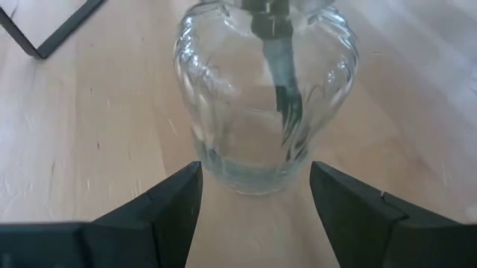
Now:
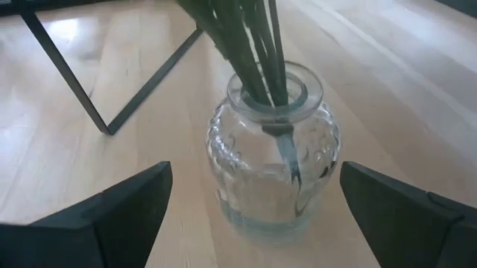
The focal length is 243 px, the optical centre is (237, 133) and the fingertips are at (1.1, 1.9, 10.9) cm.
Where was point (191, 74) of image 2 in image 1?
out of view
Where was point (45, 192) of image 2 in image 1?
out of view
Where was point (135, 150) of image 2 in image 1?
[73, 75]
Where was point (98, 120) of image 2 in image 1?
[23, 43]
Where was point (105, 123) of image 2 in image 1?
[33, 46]
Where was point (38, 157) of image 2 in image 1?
out of view
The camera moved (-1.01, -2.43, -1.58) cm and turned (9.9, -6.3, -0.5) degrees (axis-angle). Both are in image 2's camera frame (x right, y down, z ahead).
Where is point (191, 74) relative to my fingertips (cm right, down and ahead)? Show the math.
In image 1: out of view, so can't triangulate
Depth by eye ≈ 26.3 cm
Right of the camera = (x − centre x) × depth ÷ focal length = (191 − 237) × 26.3 ÷ 243 = -5.0 cm
Down from the camera = (y − centre y) × depth ÷ focal length = (74 − 133) × 26.3 ÷ 243 = -6.4 cm
Offset = (right, down, depth) − fingertips = (-5.0, -6.4, 26.3) − (1.1, 1.9, 10.9) = (-6.1, -8.3, 15.4) cm
Is that point where the fingertips would close? no
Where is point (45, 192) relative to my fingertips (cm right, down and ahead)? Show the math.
In image 1: out of view, so can't triangulate
Depth by eye ≈ 17.5 cm
Right of the camera ≈ -14.1 cm
Down from the camera ≈ 4.3 cm
Offset = (right, down, depth) − fingertips = (-14.1, 4.3, 17.5) − (1.1, 1.9, 10.9) = (-15.2, 2.4, 6.6) cm
Is that point where the fingertips would close? no
